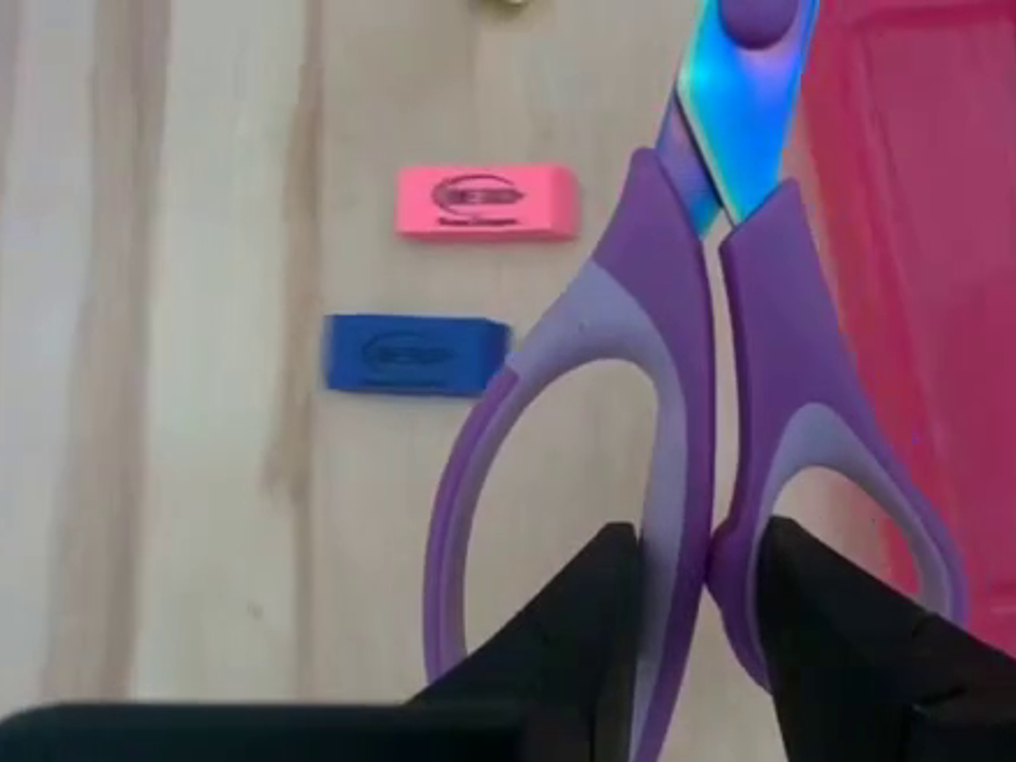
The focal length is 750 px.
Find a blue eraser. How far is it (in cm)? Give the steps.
Pixel: (396, 355)
Opposite edges: (415, 395), (418, 318)
Size in the image = sqrt((418 - 415)^2 + (395 - 318)^2) = 77 px
Physical size: about 2.1 cm
Depth = focal length * physical size / size in the image = 750 * 2.1 / 77 = 20.5 cm
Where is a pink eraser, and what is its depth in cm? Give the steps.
Pixel: (514, 200)
Opposite edges: (396, 202), (577, 202)
Size in the image = 577 - 396 = 181 px
Physical size: about 5.1 cm
Depth = focal length * physical size / size in the image = 750 * 5.1 / 181 = 21.1 cm
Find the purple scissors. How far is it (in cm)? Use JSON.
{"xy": [632, 311], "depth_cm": 10.0}
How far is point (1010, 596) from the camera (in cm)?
19.0
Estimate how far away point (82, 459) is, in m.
0.206
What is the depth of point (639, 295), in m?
0.099
